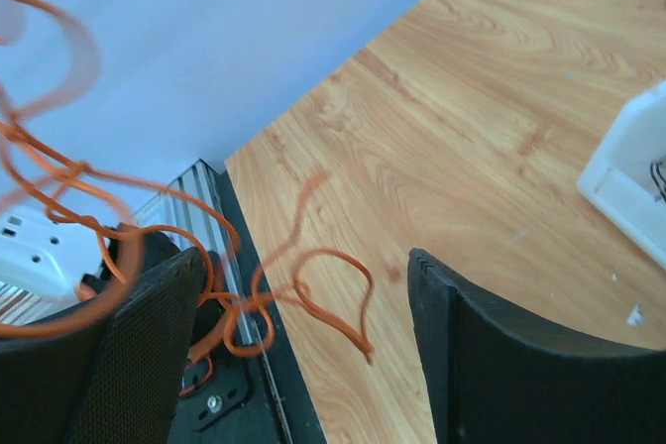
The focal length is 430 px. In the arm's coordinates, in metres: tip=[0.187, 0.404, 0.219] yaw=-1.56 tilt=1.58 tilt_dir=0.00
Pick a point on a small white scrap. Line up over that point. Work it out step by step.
Small white scrap: at (634, 320)
Spot straight below the gripper: (469, 410)
Gap right in the image ≈ 0.113 m
Gap up in the image ≈ 0.037 m
Image right, in the arm's axes = (cos(yaw), sin(yaw)) = (cos(-1.56), sin(-1.56)) = (0.011, -1.000)
Image up, in the arm's axes = (-sin(yaw), cos(yaw)) = (1.000, 0.011)
Move = gap right * image right + gap up * image up = 0.113 * (0.011, -1.000) + 0.037 * (1.000, 0.011) = (0.038, -0.113) m
New position = tip + move = (0.187, 0.404) + (0.038, -0.113) = (0.225, 0.291) m
Distance to move = sqrt(0.038^2 + (-0.113)^2) = 0.119 m
Already lined up (within 0.02 m)? 0.119 >= 0.02, so no
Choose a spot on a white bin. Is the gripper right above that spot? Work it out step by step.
White bin: at (661, 124)
Spot straight below the gripper: (469, 410)
Gap right in the image ≈ 0.168 m
Gap up in the image ≈ 0.130 m
Image right, in the arm's axes = (cos(yaw), sin(yaw)) = (cos(-1.56), sin(-1.56)) = (0.011, -1.000)
Image up, in the arm's axes = (-sin(yaw), cos(yaw)) = (1.000, 0.011)
Move = gap right * image right + gap up * image up = 0.168 * (0.011, -1.000) + 0.130 * (1.000, 0.011) = (0.132, -0.167) m
New position = tip + move = (0.187, 0.404) + (0.132, -0.167) = (0.319, 0.237) m
Distance to move = sqrt(0.132^2 + (-0.167)^2) = 0.213 m
Lined up (within 0.02 m)? 0.213 >= 0.02, so no
